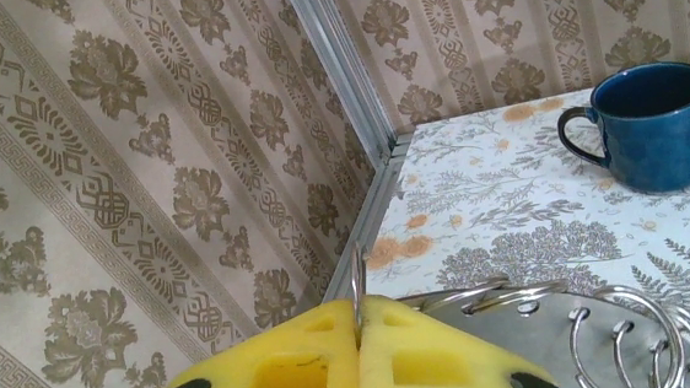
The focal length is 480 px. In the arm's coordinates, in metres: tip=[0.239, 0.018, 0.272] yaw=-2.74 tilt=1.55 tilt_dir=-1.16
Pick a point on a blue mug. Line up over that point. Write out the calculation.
Blue mug: pixel (637, 103)
Where the gripper would land: below the image
Offset right in the image ≈ 0.205 m
Offset up in the image ≈ 0.347 m
Image right, in the arm's axes = (cos(yaw), sin(yaw)) = (cos(-2.74), sin(-2.74)) = (-0.920, -0.391)
Image up, in the arm's axes = (-sin(yaw), cos(yaw)) = (0.391, -0.920)
Move = offset right × image right + offset up × image up = 0.205 × (-0.920, -0.391) + 0.347 × (0.391, -0.920) = (-0.053, -0.399) m
New position = tip + move = (0.239, 0.018) + (-0.053, -0.399) = (0.186, -0.381) m
Length of the move = √((-0.053)² + (-0.399)²) = 0.403 m
Lined up before moving (within 0.02 m)? 0.403 ≥ 0.02, so no
